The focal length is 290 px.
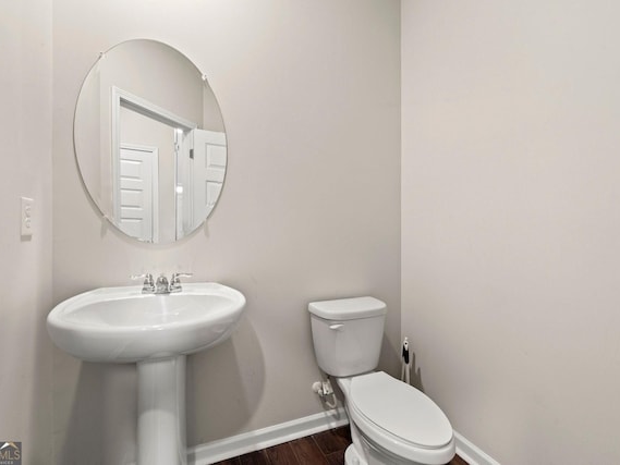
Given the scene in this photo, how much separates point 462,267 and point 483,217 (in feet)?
0.81

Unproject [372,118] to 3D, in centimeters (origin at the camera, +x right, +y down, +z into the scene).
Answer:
(34, -64, 164)

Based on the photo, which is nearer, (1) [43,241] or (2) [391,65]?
(1) [43,241]

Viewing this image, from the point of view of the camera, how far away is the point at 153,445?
0.96 m

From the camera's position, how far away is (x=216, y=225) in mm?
1292

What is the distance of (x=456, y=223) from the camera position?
140 cm

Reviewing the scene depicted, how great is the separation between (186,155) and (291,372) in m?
1.15

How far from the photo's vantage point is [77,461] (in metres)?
1.09

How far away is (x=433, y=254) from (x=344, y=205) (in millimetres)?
519

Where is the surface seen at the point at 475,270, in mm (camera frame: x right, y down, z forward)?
(723, 167, 1304)

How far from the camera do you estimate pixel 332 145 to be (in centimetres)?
154

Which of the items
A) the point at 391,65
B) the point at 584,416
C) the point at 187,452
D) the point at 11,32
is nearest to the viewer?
the point at 11,32

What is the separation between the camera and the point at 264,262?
139cm

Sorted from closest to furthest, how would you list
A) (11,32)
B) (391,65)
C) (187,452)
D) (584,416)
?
(11,32)
(584,416)
(187,452)
(391,65)

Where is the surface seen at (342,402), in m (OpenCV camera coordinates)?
(0.17, 0.91, 1.56)

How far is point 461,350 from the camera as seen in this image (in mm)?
1367

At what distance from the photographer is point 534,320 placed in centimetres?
110

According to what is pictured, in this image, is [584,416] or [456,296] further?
[456,296]

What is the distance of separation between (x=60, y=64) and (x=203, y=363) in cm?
130

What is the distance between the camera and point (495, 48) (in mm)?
1218

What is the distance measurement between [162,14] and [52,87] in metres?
0.52

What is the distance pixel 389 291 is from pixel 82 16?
186 cm
